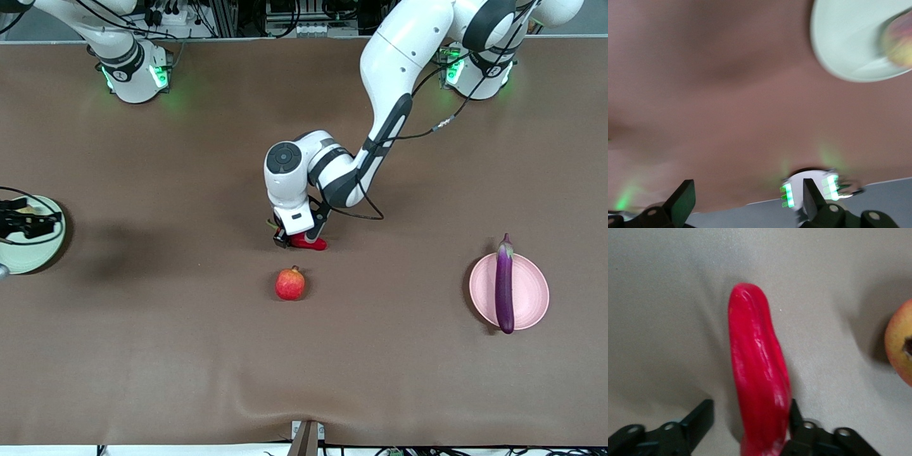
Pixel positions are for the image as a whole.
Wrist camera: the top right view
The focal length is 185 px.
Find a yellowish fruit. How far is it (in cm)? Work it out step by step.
Position in the image: (898, 42)
Edge pixels: (896, 17), (896, 65)
Size in the image = 65 − 17 = 48 px
True size ≈ 6.6 cm
Distance = focal length × true size ÷ size in the image = 185 × 6.6 ÷ 48 = 25.4 cm
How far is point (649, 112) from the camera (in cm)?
40.2
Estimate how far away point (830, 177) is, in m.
0.615
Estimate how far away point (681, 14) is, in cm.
25.6
